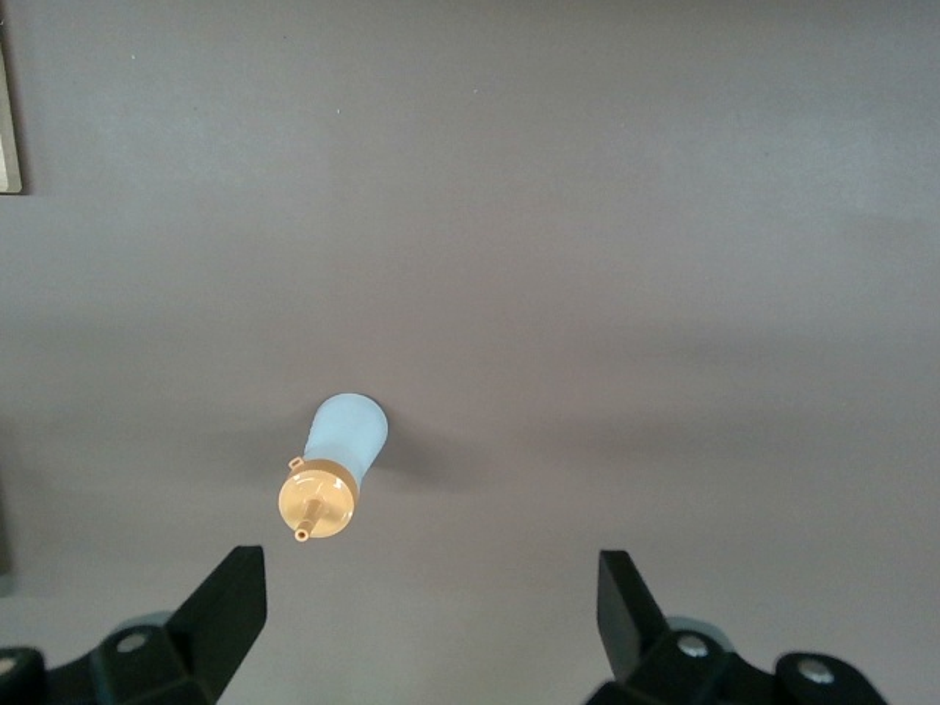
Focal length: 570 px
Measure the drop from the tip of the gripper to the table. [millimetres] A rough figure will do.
roughly 377 millimeters
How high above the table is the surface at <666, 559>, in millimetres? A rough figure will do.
roughly 0 millimeters
